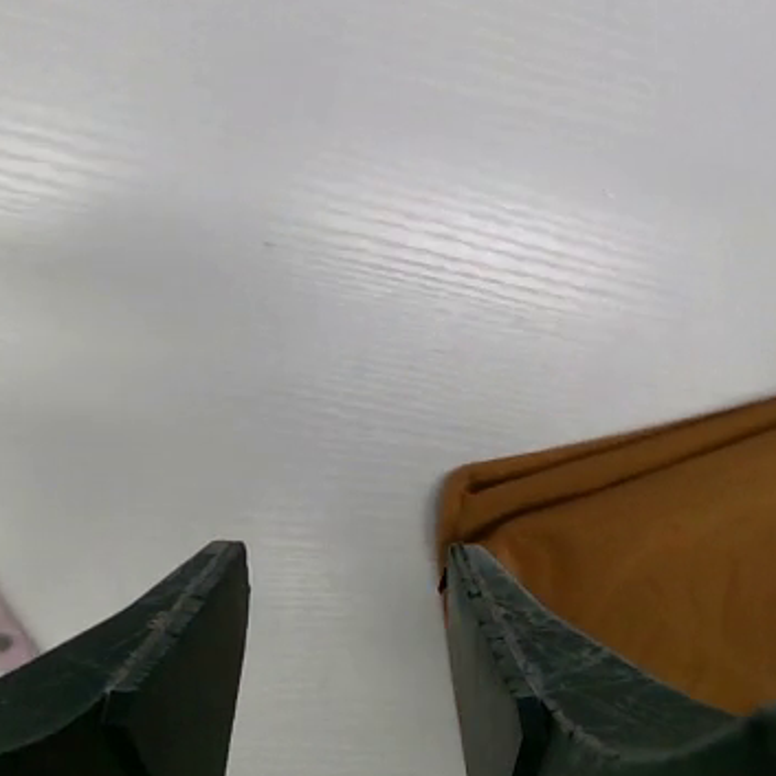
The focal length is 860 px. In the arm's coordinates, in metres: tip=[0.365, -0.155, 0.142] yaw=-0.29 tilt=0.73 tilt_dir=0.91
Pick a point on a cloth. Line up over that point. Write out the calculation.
Cloth: pixel (761, 552)
Going straight down, the gripper lands at: (233, 429)
Error right in the image ≈ 0.213 m
Error up in the image ≈ -0.064 m
Image right, in the arm's axes = (cos(yaw), sin(yaw)) = (cos(-0.29), sin(-0.29)) = (0.958, -0.286)
Image up, in the arm's axes = (-sin(yaw), cos(yaw)) = (0.286, 0.958)
Move = error right × image right + error up × image up = 0.213 × (0.958, -0.286) + (-0.064) × (0.286, 0.958) = (0.186, -0.122) m
Goal = tip + move = (0.365, -0.155) + (0.186, -0.122) = (0.551, -0.277) m
Length of the move = √(0.186² + (-0.122)²) = 0.222 m
Already lined up (within 0.02 m)? 0.222 ≥ 0.02, so no
